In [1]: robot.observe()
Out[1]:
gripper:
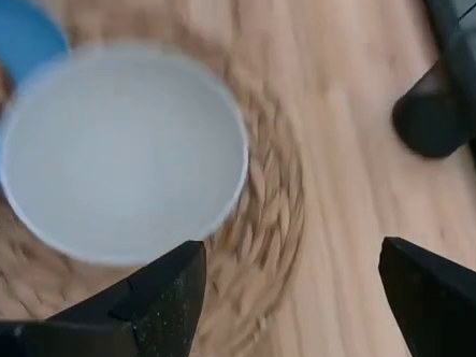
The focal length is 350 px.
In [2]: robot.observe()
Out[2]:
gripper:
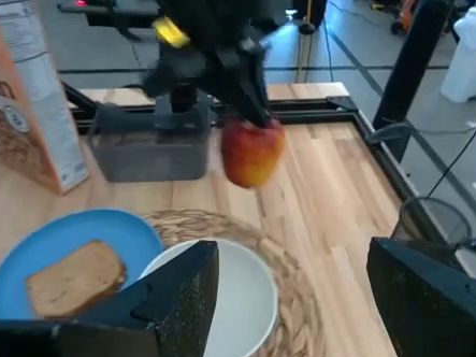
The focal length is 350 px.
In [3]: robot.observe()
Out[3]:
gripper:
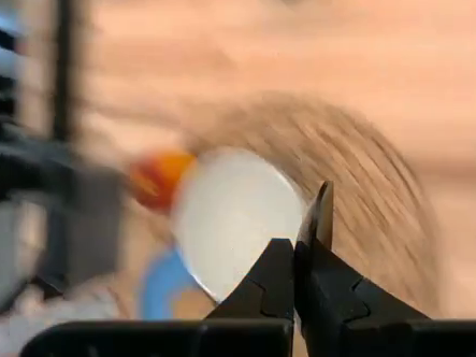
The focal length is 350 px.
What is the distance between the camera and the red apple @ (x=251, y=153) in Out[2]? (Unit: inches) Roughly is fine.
roughly 14 inches
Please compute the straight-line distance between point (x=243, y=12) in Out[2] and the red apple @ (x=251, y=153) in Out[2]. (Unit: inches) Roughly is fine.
roughly 5 inches
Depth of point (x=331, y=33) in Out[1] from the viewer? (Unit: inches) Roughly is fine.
roughly 16 inches
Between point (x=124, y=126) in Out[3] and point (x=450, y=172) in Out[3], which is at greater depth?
point (x=124, y=126) in Out[3]
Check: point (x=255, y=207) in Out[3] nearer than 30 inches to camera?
yes
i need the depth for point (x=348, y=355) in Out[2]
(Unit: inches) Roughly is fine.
roughly 16 inches
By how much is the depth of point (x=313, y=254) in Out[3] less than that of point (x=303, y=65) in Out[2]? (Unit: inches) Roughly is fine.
110 inches
